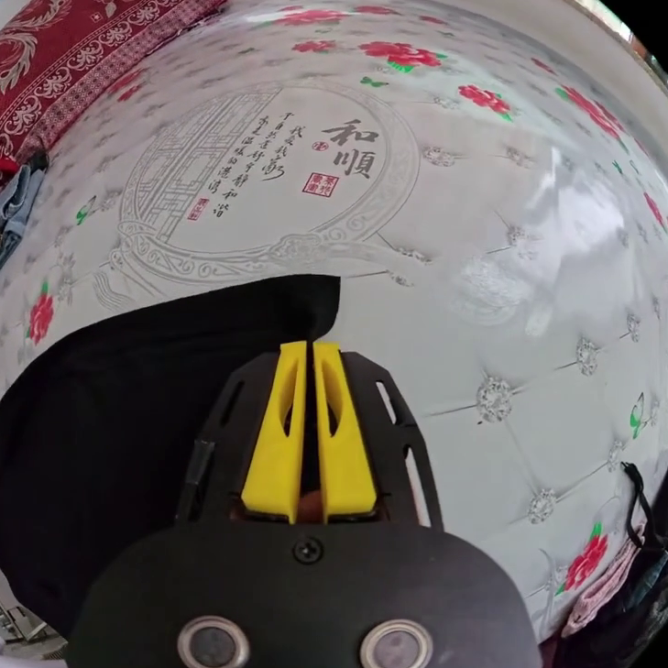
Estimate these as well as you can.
**Question:** Between the spot at (339, 203) and the spot at (484, 465), how far is it? [inches] Reply in plain English.
**Answer:** A straight line from the spot at (484, 465) to the spot at (339, 203) would be 11.2 inches long.

**Question:** Along the viewing direction, how far away is the spot at (134, 373)? [inches] Reply in plain English.
**Answer:** Judging by eye, the spot at (134, 373) is 8.1 inches from the camera.

**Question:** how far away is the spot at (134, 373) from the spot at (72, 266)
[inches] Reply in plain English.
**Answer:** The direct distance between the spot at (72, 266) and the spot at (134, 373) works out to 10.3 inches.

**Question:** Need depth of the spot at (72, 266) from the camera. [inches] Reply in plain English.
**Answer:** The depth at the spot at (72, 266) is 10.3 inches.

**Question:** Let me know the depth of the spot at (326, 201). [inches] Reply in plain English.
**Answer:** The camera is separated from the spot at (326, 201) by 9.9 inches.

